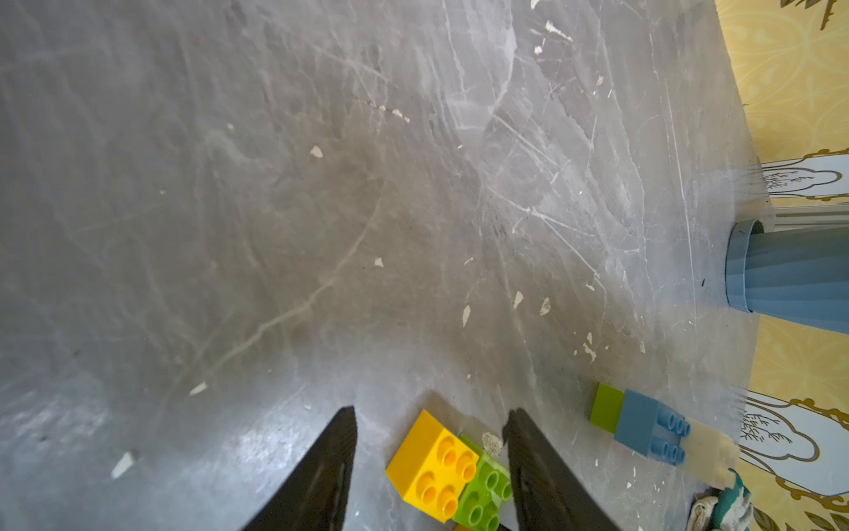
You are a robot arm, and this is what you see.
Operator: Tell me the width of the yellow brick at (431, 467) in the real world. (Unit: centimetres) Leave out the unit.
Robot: 3.6
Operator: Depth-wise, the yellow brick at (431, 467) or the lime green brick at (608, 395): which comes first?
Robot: yellow brick
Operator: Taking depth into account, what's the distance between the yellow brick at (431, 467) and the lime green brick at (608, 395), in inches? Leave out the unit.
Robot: 7.1
